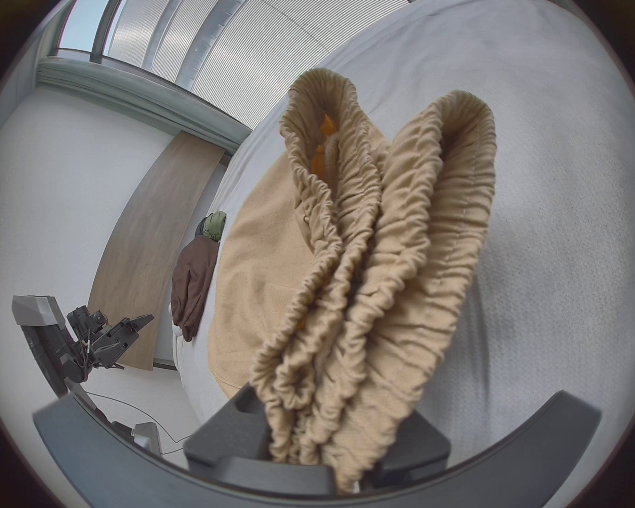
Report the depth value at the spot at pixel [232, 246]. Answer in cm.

~16.8 cm

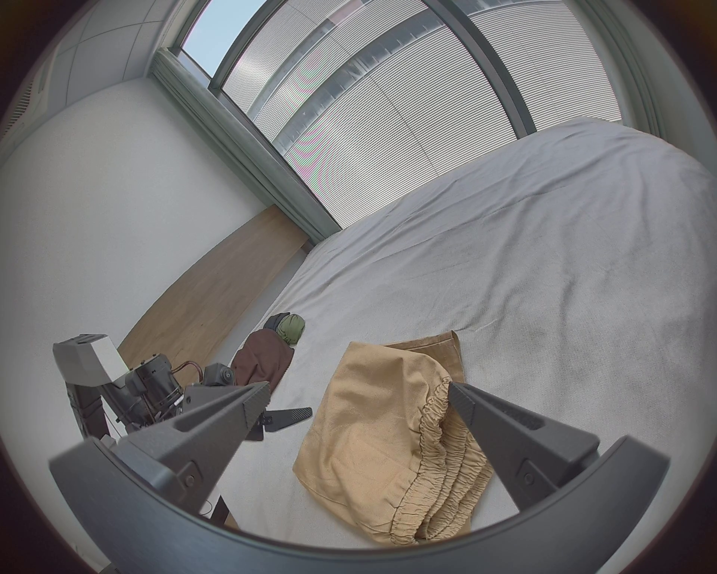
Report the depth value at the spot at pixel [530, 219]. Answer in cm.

~30.0 cm

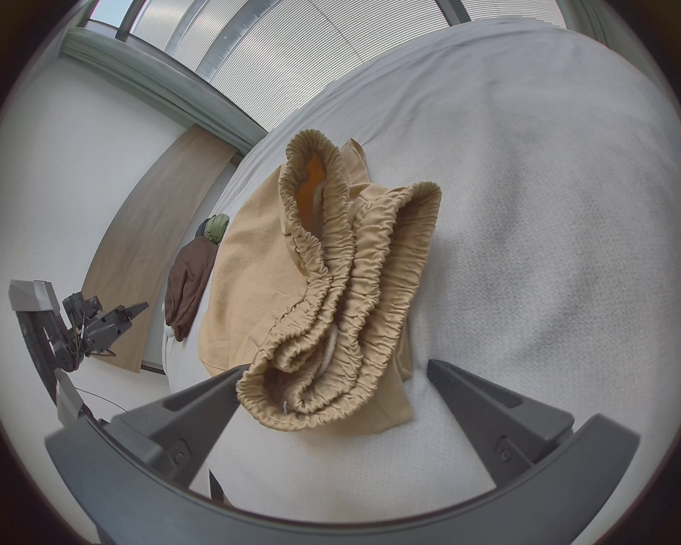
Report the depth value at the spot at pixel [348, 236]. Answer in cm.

~8.1 cm

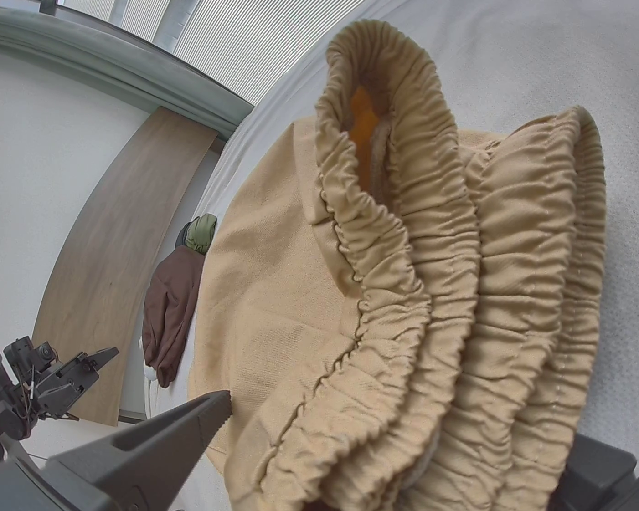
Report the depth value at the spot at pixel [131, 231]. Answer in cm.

~86.2 cm

